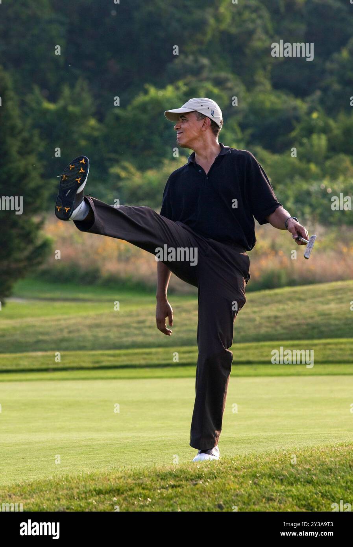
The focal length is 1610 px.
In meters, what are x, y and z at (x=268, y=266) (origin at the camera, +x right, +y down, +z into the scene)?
(2.73, -0.22, 47.75)

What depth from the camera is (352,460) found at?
8437 mm

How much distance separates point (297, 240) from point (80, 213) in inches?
54.6

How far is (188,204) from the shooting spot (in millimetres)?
9812

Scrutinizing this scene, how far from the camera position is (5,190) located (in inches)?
1864

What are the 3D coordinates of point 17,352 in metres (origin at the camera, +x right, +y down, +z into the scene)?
(-3.44, 1.70, 34.69)

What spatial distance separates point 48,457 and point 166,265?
5.06 feet

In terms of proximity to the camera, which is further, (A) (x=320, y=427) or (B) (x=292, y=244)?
(B) (x=292, y=244)

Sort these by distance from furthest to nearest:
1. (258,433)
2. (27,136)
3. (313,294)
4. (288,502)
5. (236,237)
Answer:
1. (27,136)
2. (313,294)
3. (258,433)
4. (236,237)
5. (288,502)

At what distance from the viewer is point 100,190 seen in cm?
7550

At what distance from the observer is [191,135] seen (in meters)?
9.82

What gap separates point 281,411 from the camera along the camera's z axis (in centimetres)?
1442

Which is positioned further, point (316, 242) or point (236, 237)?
point (316, 242)

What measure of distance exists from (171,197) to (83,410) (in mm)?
5544

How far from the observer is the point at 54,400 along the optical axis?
1681cm

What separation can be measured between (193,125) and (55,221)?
5478 cm

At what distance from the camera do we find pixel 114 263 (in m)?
56.2

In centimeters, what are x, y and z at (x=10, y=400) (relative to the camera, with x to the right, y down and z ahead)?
(-173, 133, 1680)

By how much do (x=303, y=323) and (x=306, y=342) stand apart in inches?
114

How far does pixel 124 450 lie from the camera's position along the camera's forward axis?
10.5 metres

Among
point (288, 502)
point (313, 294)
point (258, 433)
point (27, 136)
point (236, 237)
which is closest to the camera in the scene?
point (288, 502)

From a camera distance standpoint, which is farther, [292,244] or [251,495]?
[292,244]

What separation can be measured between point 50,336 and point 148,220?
27159 mm
